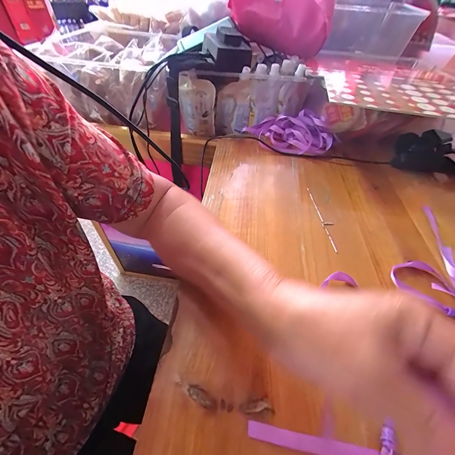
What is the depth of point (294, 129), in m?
0.448
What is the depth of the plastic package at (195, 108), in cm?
52.8
